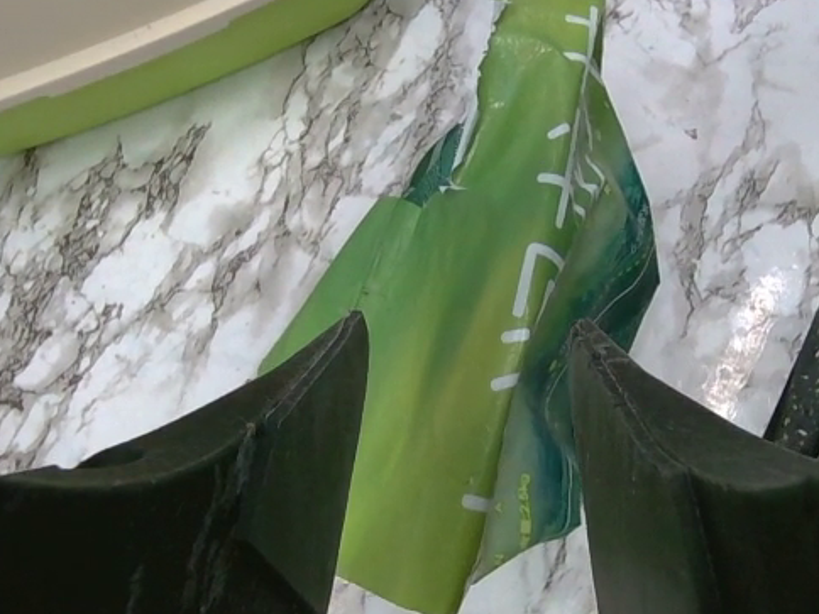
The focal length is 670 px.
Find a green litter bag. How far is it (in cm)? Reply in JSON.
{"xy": [515, 237], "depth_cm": 18.7}
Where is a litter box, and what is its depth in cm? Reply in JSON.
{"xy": [90, 16], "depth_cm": 32.6}
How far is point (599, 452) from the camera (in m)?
0.107
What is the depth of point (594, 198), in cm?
22.0
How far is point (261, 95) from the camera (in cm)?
42.2
